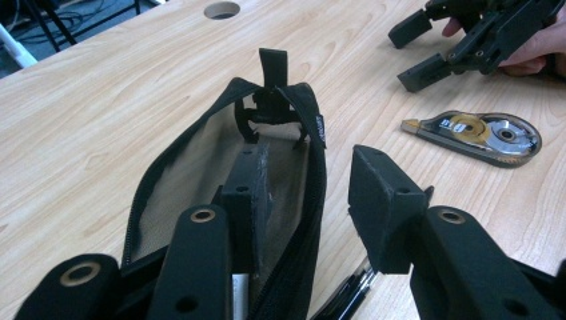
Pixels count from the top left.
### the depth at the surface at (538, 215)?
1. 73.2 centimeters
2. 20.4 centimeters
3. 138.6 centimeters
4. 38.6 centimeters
2

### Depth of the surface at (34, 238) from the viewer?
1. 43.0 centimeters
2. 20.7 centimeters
2

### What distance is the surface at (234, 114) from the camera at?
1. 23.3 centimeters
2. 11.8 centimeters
1

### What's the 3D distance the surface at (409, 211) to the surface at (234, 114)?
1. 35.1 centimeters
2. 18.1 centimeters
2

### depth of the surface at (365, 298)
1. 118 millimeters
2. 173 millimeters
2

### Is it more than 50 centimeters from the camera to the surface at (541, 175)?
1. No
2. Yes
1

